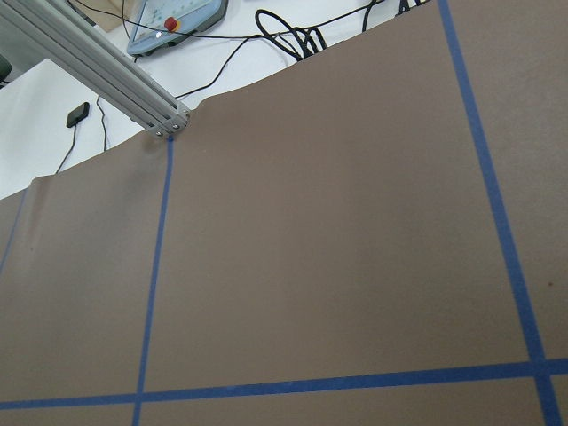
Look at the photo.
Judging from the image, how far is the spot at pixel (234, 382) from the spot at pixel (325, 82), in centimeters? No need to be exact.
36cm
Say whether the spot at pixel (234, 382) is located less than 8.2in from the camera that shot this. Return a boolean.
false
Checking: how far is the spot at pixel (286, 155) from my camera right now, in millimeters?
490mm
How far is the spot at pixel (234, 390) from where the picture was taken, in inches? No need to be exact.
16in
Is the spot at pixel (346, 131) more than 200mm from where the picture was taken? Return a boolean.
true
